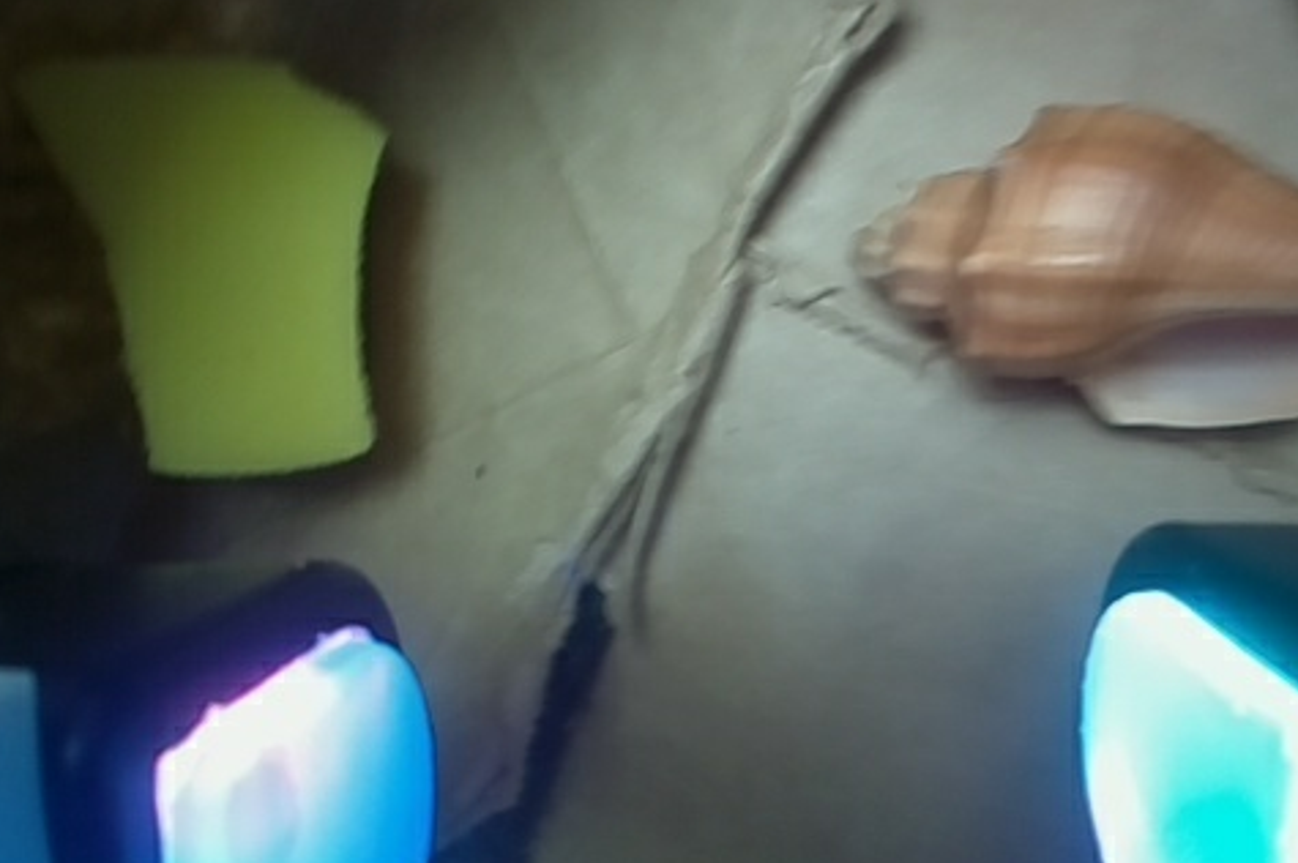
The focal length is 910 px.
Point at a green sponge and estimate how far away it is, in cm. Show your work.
Position in the image: (230, 260)
Edges: (203, 58), (203, 476)
Apparent size = 476 - 58 = 418 px
True size: about 5.4 cm
Distance = focal length * true size / apparent size = 910 * 5.4 / 418 = 11.8 cm
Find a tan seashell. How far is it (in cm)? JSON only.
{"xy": [1154, 277], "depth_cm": 8.7}
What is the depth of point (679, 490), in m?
0.12
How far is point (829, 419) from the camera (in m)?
0.12
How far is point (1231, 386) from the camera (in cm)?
9.5
